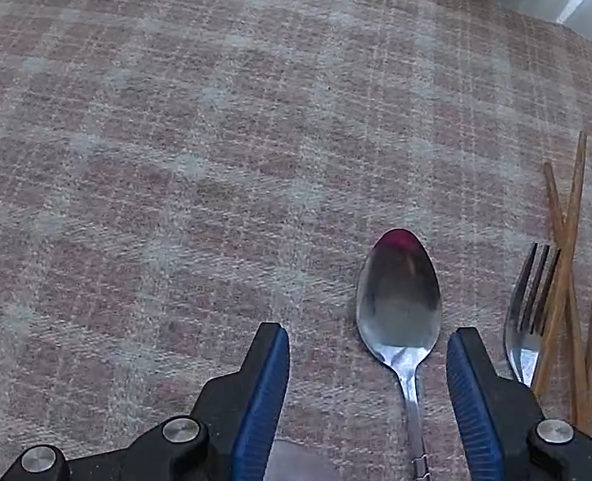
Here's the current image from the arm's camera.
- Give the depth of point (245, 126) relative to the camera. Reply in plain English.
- It's 20.8 cm away.
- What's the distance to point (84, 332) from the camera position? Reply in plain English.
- Approximately 16.2 cm.
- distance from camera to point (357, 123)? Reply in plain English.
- Around 21.7 cm.
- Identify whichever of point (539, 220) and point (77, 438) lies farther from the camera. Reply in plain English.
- Point (539, 220), I'd say.
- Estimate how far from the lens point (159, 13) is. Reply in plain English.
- Roughly 23.0 cm from the viewpoint.
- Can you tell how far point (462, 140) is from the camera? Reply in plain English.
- Estimated at 22.5 cm.
